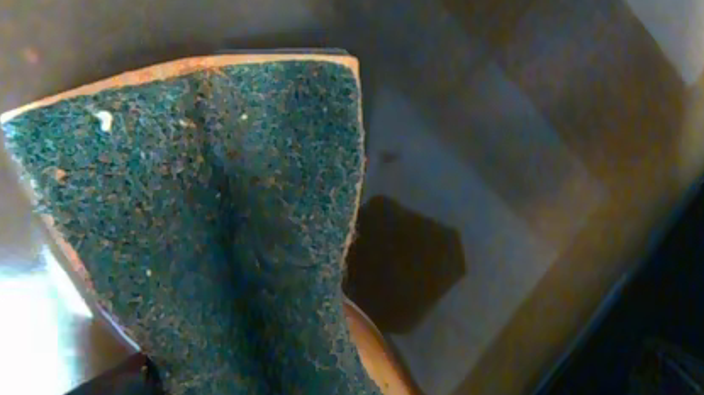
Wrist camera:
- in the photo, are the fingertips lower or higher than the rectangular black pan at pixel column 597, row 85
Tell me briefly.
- The fingertips are lower in the photo.
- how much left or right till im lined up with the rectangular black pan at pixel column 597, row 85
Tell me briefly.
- 5 cm to the right.
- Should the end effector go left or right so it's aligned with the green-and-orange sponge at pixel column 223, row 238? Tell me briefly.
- Confirmed: left.
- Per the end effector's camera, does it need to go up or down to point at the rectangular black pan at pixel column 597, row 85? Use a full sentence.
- It has to go up to point at the rectangular black pan at pixel column 597, row 85.
